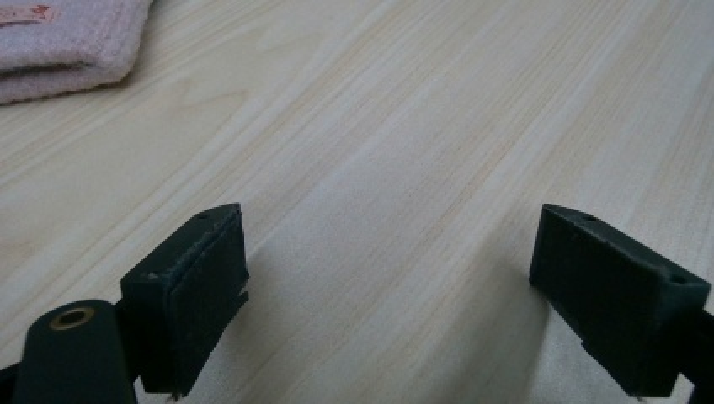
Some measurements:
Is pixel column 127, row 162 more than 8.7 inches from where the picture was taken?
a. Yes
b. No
b.

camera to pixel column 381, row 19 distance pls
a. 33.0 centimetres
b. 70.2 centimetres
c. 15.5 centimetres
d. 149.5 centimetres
c.

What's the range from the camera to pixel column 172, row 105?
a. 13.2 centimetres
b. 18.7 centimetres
a.

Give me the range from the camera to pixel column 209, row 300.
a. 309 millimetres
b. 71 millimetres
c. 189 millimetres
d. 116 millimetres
b.

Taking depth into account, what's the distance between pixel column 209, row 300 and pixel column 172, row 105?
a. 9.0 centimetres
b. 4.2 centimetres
a.

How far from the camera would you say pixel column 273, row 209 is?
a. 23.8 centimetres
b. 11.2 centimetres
b.

